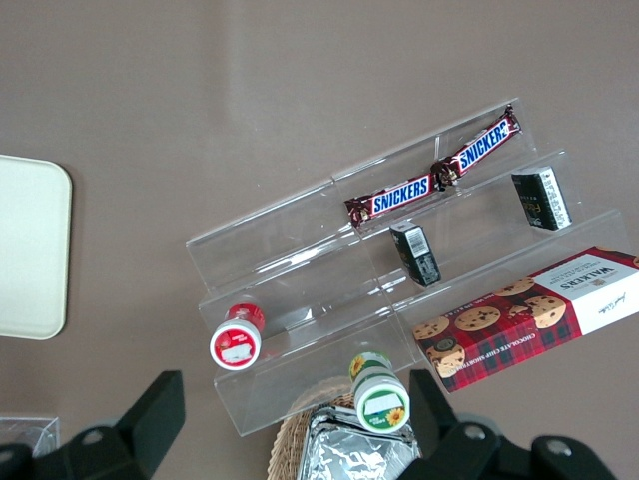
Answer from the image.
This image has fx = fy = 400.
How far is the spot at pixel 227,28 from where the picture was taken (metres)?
0.530 metres

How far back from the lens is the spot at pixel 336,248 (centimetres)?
57.5 centimetres

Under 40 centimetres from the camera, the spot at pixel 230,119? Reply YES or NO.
NO

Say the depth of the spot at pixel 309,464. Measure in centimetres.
51.5 centimetres

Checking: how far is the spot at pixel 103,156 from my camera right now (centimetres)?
54.3 centimetres

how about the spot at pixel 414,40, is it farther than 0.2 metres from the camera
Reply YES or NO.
YES

